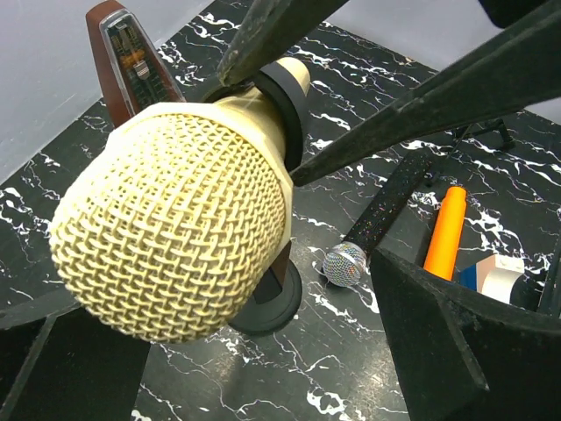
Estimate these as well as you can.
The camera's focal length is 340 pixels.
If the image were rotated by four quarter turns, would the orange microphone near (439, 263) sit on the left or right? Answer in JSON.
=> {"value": "right"}
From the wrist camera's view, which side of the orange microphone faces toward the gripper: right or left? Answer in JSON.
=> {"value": "left"}
